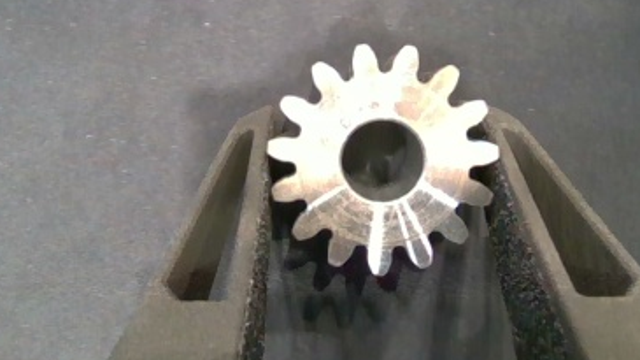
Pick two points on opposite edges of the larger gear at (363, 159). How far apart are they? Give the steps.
True size ≈ 3.9 cm
Edges: (270, 156), (487, 164)
Size in the image = sqrt((487 - 270)^2 + (164 - 156)^2) = 217 px
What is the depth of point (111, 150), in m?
0.13
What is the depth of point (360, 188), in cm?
11.0
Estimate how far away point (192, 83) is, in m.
0.13
